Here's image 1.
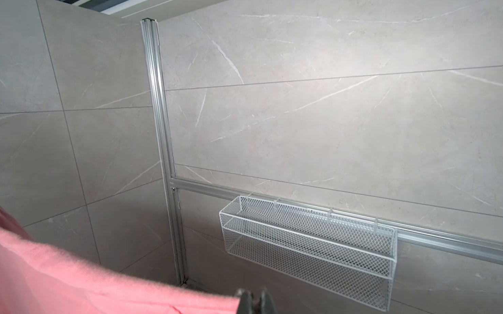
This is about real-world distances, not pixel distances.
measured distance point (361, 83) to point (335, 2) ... 6.6 inches
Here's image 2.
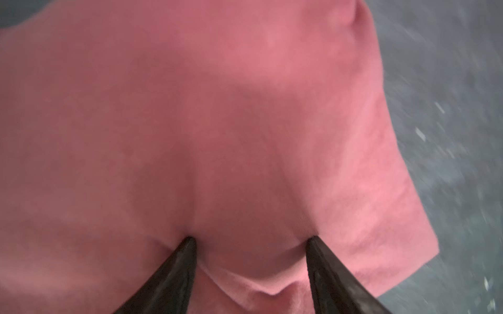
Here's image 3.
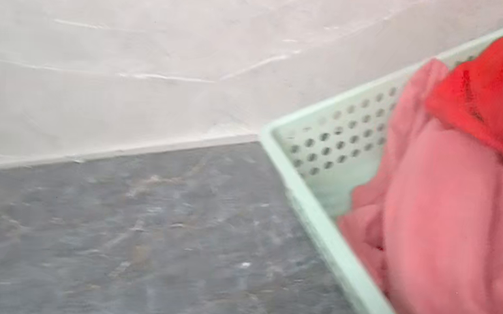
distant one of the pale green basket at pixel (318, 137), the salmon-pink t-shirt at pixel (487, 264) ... the pale green basket
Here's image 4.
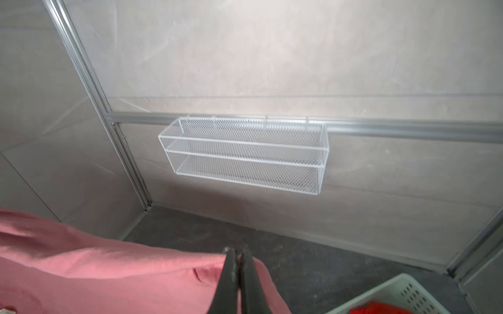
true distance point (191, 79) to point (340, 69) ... 14.9 inches
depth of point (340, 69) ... 15.2 inches
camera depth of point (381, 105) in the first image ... 19.0 inches
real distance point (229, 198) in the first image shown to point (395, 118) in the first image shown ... 20.3 inches
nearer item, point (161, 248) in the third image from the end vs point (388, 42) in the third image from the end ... point (161, 248) in the third image from the end
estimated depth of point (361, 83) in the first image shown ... 19.5 inches
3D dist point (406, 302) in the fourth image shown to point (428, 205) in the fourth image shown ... 9.7 inches
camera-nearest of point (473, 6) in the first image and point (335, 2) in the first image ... point (473, 6) in the first image
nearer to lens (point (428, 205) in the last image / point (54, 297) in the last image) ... point (54, 297) in the last image
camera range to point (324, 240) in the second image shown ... 4.1 inches
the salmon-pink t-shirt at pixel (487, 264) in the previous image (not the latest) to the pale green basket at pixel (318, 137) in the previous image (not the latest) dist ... 7.5 inches
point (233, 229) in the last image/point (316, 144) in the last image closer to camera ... point (316, 144) in the last image
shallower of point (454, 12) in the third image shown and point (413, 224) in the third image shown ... point (413, 224) in the third image shown
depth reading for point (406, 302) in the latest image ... 18.2 inches
